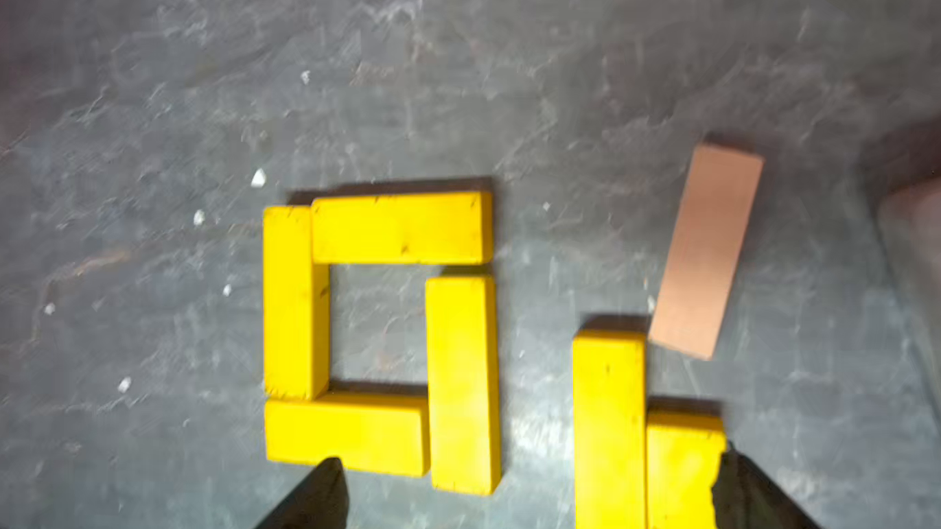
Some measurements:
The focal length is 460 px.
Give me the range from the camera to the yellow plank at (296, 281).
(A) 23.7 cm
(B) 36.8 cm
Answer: A
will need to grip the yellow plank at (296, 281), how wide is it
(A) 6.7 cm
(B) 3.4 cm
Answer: B
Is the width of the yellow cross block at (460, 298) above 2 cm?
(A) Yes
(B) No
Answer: A
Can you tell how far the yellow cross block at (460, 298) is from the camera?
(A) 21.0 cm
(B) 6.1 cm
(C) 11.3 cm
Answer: A
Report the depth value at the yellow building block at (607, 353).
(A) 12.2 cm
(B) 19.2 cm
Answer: B
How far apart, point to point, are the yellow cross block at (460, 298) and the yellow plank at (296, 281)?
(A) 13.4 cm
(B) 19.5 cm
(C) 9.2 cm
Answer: C
